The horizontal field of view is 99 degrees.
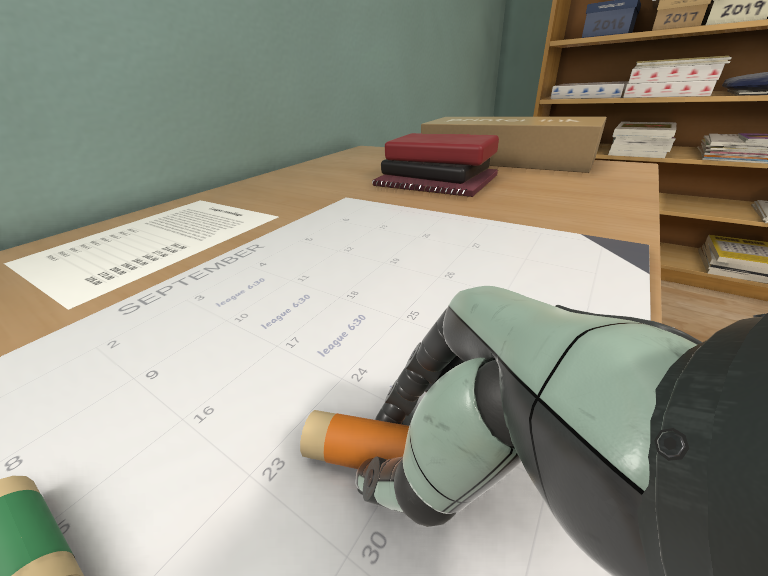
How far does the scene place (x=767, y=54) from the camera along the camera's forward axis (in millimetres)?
1310

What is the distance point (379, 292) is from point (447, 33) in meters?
1.466

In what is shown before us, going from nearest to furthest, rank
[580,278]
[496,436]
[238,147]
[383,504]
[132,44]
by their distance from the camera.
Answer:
[496,436] → [383,504] → [580,278] → [132,44] → [238,147]

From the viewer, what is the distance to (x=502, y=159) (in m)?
0.701

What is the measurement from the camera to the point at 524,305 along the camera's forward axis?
97mm

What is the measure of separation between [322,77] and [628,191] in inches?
30.36

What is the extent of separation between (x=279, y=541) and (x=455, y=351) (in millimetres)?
119

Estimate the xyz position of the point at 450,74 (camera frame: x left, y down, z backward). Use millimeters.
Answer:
(-289, -929, -1431)

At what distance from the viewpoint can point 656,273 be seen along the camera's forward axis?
32.2 centimetres

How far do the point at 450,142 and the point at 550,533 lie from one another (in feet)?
1.860

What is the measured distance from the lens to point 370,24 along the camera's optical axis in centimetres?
96.8

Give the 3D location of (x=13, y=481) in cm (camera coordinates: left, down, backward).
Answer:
(17.7, 9.2, -15.7)

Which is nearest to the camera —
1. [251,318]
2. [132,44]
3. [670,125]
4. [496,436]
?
[496,436]

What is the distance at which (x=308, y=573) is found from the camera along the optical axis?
13.7 centimetres

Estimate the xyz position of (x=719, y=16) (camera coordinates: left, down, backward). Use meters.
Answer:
(-1.183, -0.958, -1.160)

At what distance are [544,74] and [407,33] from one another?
768 mm

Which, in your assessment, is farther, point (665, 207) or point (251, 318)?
point (665, 207)

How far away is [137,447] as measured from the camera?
190 millimetres

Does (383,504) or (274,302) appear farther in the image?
(274,302)

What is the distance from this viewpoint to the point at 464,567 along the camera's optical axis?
0.136 m

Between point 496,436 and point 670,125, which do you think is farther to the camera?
point 670,125

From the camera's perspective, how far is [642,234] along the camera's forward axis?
15.60 inches

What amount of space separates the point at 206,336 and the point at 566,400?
0.279m
